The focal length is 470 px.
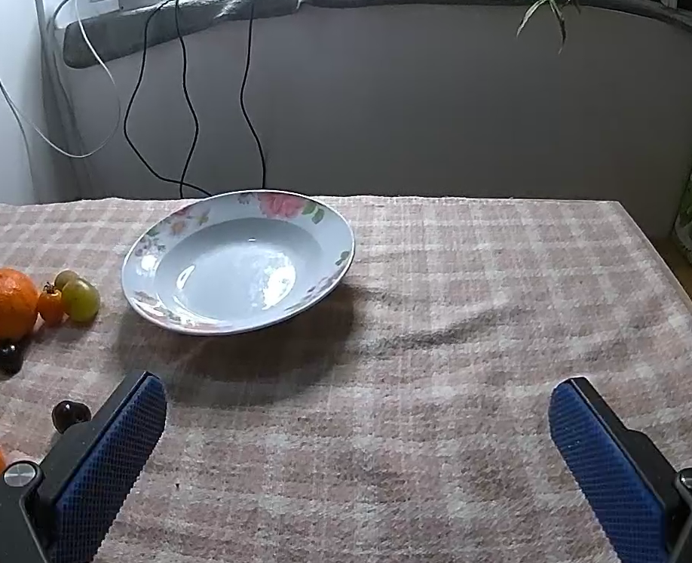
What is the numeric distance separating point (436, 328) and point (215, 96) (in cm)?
53.3

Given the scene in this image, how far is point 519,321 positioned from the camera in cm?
32.9

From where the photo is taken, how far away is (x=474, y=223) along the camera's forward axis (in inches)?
17.02

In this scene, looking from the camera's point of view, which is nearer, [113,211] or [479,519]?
[479,519]

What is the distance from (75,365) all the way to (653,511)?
35.5 cm

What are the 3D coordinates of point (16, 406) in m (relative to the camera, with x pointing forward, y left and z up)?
(0.269, 0.240, -0.096)

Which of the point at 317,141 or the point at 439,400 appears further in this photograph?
the point at 317,141

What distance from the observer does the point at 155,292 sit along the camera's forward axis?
0.33 meters

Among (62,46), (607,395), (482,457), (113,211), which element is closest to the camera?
(482,457)

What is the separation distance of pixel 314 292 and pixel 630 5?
0.70 meters

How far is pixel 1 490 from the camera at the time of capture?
0.06 metres

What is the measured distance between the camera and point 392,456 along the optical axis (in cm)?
24.9

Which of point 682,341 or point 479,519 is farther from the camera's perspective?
point 682,341

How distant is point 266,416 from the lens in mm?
275

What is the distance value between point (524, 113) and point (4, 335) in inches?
29.62

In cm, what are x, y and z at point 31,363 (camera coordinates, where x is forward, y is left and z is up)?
(30.3, 24.8, -6.9)

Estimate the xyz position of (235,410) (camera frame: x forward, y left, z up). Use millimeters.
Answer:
(278, 69, -81)

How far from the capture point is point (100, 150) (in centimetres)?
72.1

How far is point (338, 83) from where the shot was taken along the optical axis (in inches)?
26.06

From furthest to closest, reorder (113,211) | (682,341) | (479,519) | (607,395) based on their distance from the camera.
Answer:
1. (113,211)
2. (682,341)
3. (607,395)
4. (479,519)

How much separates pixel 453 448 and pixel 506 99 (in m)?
0.60

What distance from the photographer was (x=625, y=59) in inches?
23.94

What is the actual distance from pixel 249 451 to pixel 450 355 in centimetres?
14.6
